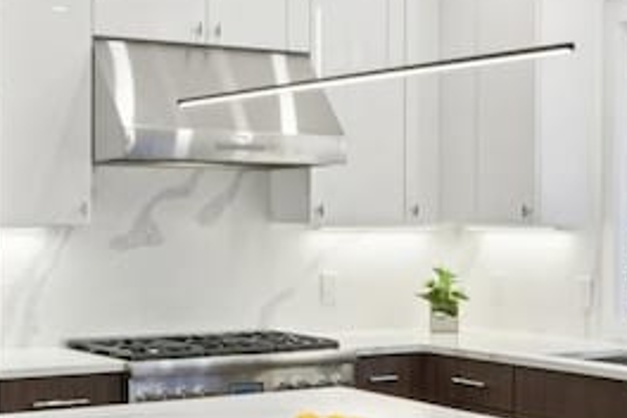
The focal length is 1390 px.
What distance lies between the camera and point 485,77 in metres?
5.69

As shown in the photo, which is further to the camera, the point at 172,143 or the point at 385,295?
the point at 385,295

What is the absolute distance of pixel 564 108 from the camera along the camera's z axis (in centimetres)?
551

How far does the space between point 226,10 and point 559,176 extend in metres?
1.47

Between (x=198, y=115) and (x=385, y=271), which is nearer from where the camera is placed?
(x=198, y=115)

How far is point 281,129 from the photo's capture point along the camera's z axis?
5.34m

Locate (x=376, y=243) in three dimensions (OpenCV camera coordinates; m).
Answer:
(0.28, 0.15, 6.13)

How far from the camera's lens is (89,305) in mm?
5445

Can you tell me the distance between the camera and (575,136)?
554cm

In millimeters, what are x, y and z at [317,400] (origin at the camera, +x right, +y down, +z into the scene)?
(10, 513, 3730)

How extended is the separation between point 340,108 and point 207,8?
2.33ft

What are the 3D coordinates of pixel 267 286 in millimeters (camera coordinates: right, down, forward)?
(-192, 324, 5843)

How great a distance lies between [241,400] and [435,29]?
2.70 metres

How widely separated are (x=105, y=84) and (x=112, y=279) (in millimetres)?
813

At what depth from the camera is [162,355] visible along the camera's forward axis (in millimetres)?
4909

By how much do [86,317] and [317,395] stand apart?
1.83 meters

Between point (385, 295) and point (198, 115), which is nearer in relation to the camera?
point (198, 115)

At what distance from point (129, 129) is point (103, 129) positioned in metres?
0.18

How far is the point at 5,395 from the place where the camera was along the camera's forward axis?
4.65 m

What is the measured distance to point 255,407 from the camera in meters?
3.60

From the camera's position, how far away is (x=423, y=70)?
10.2 feet
